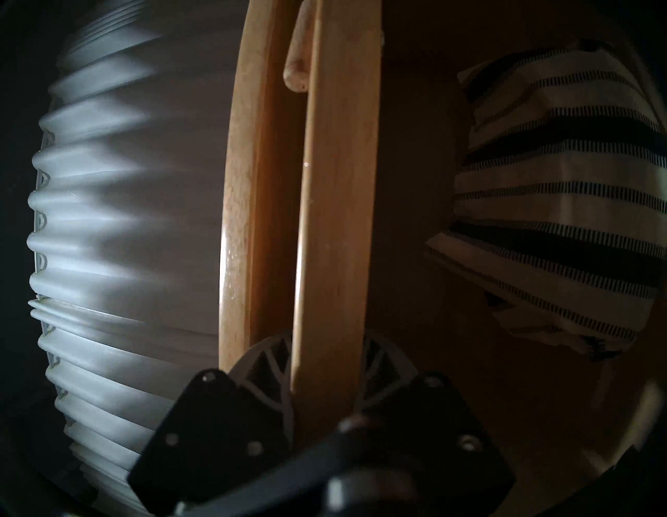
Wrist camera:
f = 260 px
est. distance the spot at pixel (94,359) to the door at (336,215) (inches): 61.9
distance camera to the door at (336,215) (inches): 2.5
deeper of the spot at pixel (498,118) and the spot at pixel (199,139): spot at pixel (199,139)
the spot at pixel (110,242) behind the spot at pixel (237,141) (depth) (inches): 35.5
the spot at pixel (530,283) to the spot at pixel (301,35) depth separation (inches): 2.0
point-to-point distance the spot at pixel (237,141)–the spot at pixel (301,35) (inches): 1.7
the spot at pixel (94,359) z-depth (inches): 39.9
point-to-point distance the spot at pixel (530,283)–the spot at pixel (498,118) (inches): 4.2
